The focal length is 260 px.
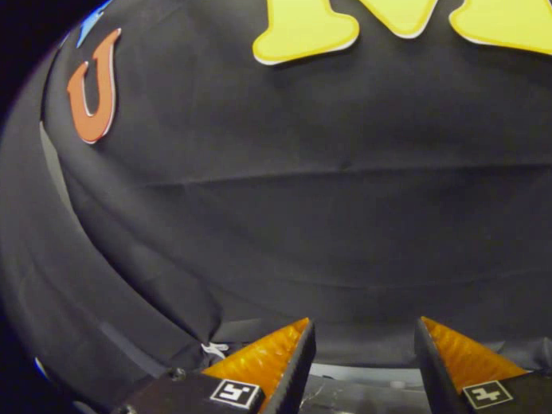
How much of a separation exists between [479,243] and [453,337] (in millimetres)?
311

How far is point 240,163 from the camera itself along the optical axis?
0.40m

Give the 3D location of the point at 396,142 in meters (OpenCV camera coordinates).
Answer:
(0.140, -0.093, 0.278)

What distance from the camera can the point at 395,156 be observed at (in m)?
0.29

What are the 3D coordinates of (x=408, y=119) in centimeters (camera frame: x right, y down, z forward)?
(14.4, -12.1, 25.5)

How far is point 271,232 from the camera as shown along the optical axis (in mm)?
465

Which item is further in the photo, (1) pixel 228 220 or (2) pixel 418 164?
(1) pixel 228 220

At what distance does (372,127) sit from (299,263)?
32.4cm

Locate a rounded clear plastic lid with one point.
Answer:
[363, 404]

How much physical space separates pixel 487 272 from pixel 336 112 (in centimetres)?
40.1

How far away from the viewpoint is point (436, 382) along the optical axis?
0.206 ft

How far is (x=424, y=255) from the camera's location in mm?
359

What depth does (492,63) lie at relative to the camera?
0.16m

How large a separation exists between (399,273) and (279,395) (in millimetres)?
407

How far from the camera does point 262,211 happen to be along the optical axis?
439mm

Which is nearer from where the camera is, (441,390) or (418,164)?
(441,390)

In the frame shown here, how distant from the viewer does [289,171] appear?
368mm

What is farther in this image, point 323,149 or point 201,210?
point 201,210
